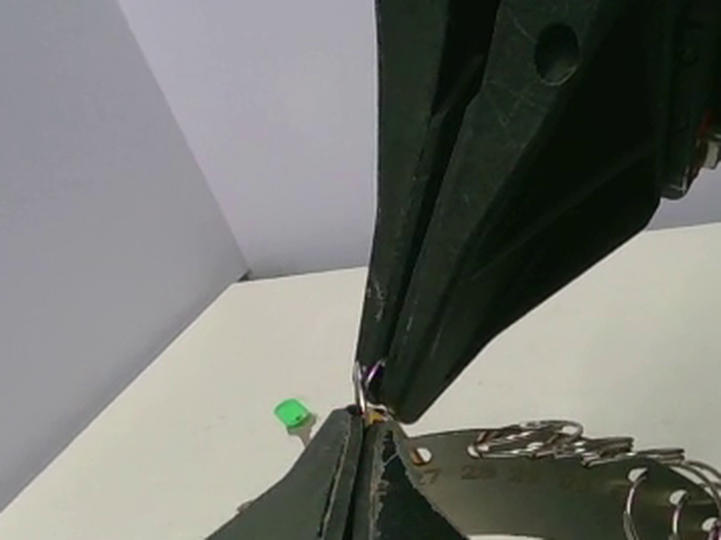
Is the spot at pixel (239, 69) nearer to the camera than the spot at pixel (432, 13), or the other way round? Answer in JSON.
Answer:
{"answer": "spot at pixel (432, 13)"}
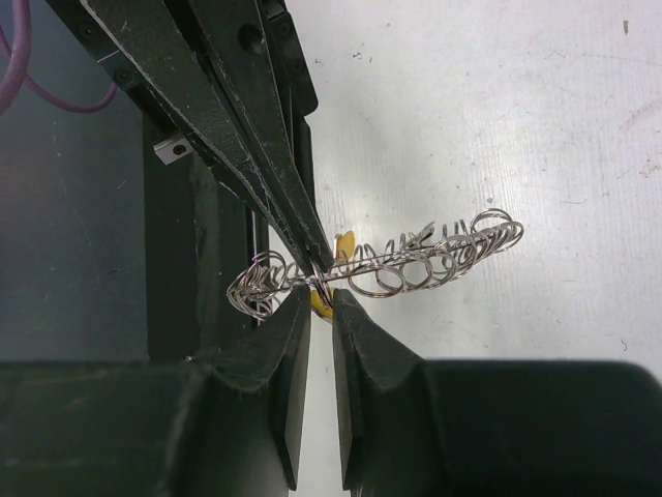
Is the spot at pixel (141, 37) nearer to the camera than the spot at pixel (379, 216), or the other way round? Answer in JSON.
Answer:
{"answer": "spot at pixel (141, 37)"}
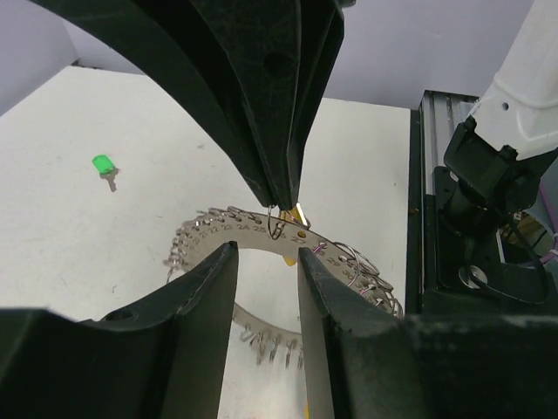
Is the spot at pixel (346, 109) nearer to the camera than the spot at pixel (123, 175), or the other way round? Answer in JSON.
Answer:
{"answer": "spot at pixel (123, 175)"}
